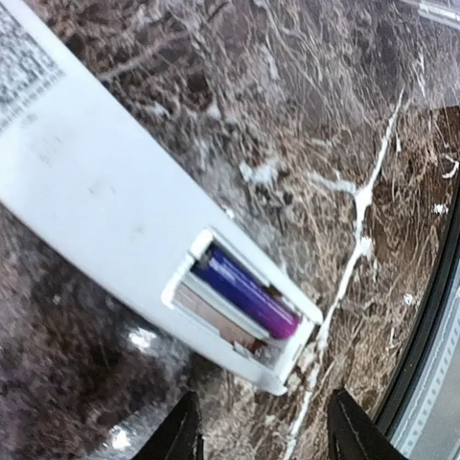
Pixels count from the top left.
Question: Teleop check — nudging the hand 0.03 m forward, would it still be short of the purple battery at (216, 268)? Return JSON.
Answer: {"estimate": false}

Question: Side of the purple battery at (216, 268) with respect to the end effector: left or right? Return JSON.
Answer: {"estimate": "left"}

